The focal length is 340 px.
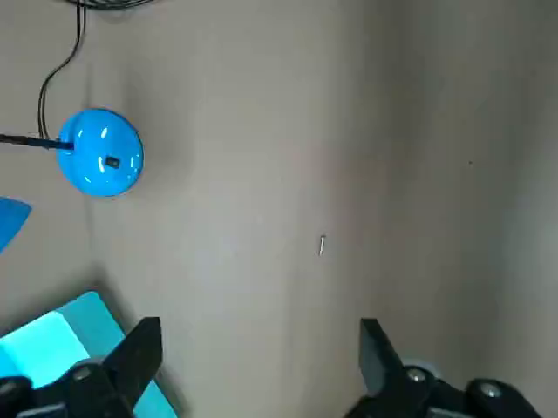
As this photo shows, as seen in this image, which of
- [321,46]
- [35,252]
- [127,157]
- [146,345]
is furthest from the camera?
[35,252]

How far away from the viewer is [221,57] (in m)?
0.521

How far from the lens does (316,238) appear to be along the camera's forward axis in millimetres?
565

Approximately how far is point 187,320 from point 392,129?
18.78 inches

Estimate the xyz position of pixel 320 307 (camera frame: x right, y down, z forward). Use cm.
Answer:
(6.9, 16.3, 58.7)

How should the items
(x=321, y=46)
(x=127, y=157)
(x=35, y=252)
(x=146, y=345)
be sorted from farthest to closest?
(x=35, y=252), (x=127, y=157), (x=321, y=46), (x=146, y=345)

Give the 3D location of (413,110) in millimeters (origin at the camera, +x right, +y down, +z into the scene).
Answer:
(206, -161, 521)

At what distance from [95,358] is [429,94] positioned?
65.9cm

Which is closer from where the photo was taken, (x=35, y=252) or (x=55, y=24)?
(x=55, y=24)

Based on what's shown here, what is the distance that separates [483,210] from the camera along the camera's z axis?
54.2 centimetres

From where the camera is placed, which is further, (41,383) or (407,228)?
(41,383)

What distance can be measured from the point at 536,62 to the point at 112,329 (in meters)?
0.803

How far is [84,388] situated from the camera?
0.294 feet

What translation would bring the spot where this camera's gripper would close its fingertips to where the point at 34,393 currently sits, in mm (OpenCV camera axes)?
(-63, 1, -59)

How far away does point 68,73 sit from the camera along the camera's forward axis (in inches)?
21.15

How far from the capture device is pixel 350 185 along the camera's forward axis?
1.793 ft

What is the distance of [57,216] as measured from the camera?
581 mm

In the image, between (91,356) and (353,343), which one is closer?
(91,356)

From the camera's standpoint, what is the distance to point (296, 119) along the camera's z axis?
532 millimetres

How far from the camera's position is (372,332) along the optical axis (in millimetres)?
125

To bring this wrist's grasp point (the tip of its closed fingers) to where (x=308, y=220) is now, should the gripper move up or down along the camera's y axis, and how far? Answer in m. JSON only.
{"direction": "up", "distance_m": 0.039}

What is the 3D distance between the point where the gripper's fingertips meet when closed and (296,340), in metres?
0.479

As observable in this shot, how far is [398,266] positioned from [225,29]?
0.469 meters

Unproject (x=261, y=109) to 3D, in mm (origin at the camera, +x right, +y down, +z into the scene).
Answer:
(-29, -165, 532)

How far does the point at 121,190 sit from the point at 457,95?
55.3 centimetres

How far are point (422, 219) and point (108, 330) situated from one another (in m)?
0.562

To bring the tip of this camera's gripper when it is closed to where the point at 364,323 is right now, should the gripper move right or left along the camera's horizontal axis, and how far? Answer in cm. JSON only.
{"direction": "right", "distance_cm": 4.2}
